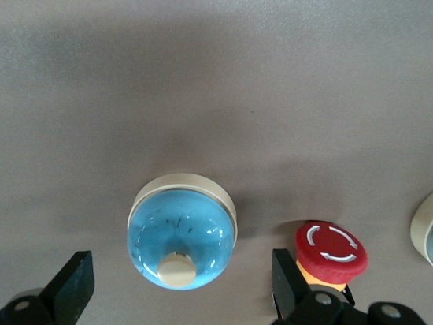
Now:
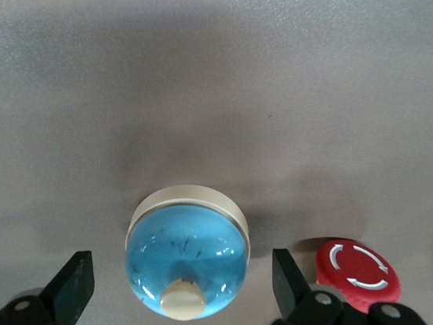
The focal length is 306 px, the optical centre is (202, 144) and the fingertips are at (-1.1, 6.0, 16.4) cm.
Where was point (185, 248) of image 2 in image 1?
[178, 225]
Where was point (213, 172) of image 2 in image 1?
[204, 161]
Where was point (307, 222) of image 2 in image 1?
[288, 206]
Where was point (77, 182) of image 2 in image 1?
[85, 171]
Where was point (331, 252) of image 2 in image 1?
[308, 231]
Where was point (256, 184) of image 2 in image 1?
[241, 172]
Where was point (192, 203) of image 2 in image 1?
[185, 188]
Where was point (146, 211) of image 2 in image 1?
[145, 195]
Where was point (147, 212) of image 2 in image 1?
[146, 196]
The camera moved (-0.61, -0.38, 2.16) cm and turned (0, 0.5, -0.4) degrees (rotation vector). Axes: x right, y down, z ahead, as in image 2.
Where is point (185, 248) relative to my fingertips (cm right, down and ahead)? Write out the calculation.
Same point in image 1: (178, 225)
Lens distortion: small
Corrected for the turn = (178, 225) rotated by (0, -0.5, 0.4) degrees = (175, 225)
Shift in y = 225 − 248 = -23 px
Pixels from centre = 225 − 144 = 81 px
Depth = (focal length × move down − pixels from centre × move ahead) ÷ shift = (306 × (-0.38) − 81 × 2.16) ÷ (-23) = (-116.28 − 174.96) ÷ (-23) = -291.24 ÷ (-23) = 12.7 cm
Right of the camera = (x − centre x) × depth ÷ focal length = (185 − 202) × 12.7 ÷ 306 = -0.7 cm
Down from the camera = (y − centre y) × depth ÷ focal length = (248 − 144) × 12.7 ÷ 306 = 4.3 cm
Offset = (right, down, depth) − fingertips = (-0.7, 4.3, 12.7) − (-1.1, 6.0, 16.4) = (0.4, -1.7, -3.7) cm
Is that point where the fingertips would close? no
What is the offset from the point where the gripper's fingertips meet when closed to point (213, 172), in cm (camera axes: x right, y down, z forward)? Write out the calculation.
Same point in image 1: (204, 161)
Lens distortion: small
Corrected for the turn = (204, 161) rotated by (0, -0.5, 0.4) degrees = (201, 161)
Shift in x = 201 − 213 = -12 px
Pixels from centre = 201 − 202 = -1 px
Depth = (focal length × move right − pixels from centre × move ahead) ÷ shift = (306 × (-0.61) − (-1) × 2.16) ÷ (-12) = (-186.66 − (-2.16)) ÷ (-12) = -184.5 ÷ (-12) = 15.4 cm
Right of the camera = (x − centre x) × depth ÷ focal length = (213 − 202) × 15.4 ÷ 306 = 0.6 cm
Down from the camera = (y − centre y) × depth ÷ focal length = (172 − 144) × 15.4 ÷ 306 = 1.4 cm
Offset = (right, down, depth) − fingertips = (0.6, 1.4, 15.4) − (-1.1, 6.0, 16.4) = (1.7, -4.6, -1.0) cm
Is that point where the fingertips would close? no
